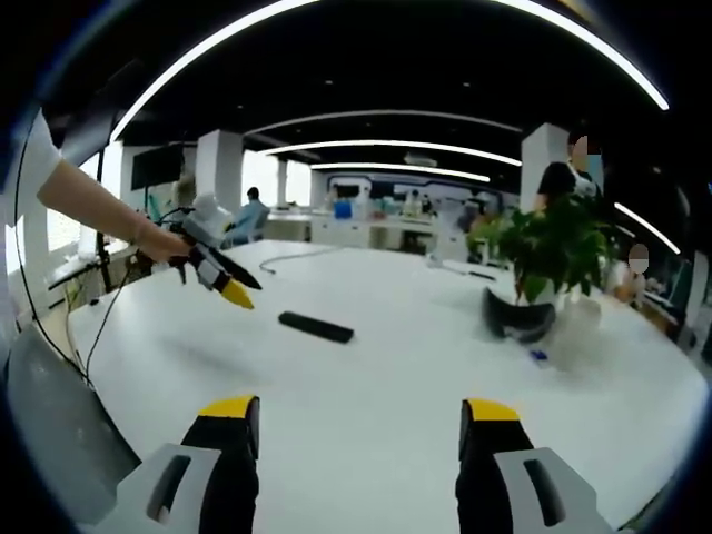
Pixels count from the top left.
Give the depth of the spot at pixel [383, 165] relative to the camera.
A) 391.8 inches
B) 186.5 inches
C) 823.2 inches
B
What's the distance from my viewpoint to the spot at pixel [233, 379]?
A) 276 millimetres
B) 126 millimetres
A
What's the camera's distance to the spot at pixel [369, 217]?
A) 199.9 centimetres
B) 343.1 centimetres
B
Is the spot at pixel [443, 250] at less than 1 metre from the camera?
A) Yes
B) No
B
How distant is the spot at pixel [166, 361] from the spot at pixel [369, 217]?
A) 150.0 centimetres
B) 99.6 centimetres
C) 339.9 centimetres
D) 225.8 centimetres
C
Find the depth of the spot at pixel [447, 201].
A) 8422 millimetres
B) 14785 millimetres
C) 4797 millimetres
C
